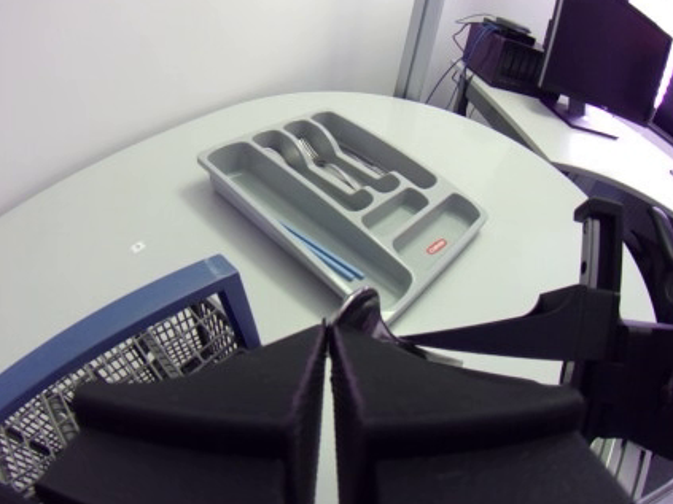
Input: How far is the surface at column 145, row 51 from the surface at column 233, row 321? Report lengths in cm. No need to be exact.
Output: 58 centimetres
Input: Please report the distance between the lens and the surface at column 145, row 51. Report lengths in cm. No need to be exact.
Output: 51 centimetres
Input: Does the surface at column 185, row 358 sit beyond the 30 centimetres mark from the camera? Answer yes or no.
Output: No
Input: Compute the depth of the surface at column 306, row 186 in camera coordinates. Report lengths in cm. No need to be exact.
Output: 48 centimetres
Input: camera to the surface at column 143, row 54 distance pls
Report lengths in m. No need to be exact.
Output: 0.51 metres
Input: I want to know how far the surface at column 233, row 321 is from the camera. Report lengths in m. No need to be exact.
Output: 0.20 metres
